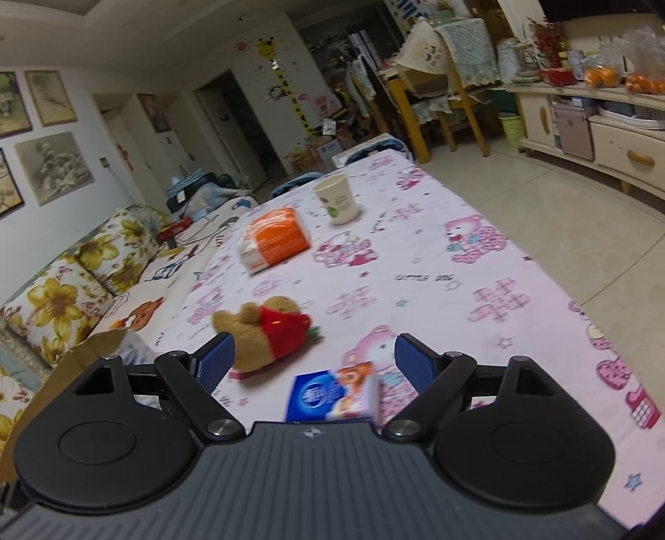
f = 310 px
Relative to the camera, the surface at [380, 13] is deeper than the paper cup at pixel [338, 204] by one hundred nine inches.
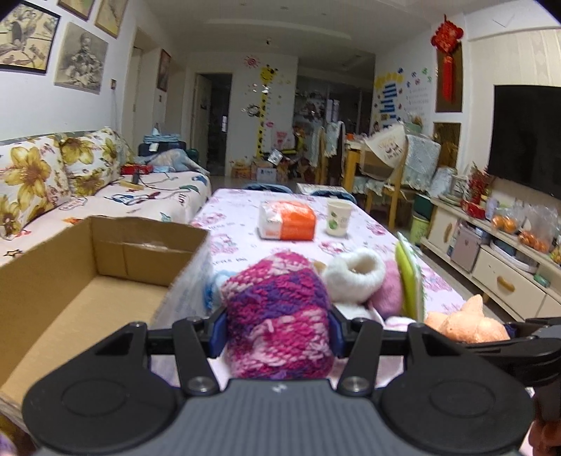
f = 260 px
Relative to the camera, the TV cabinet at pixel [491, 259] is deeper than the orange-and-white tissue pack at pixel [287, 221] by eighteen inches.
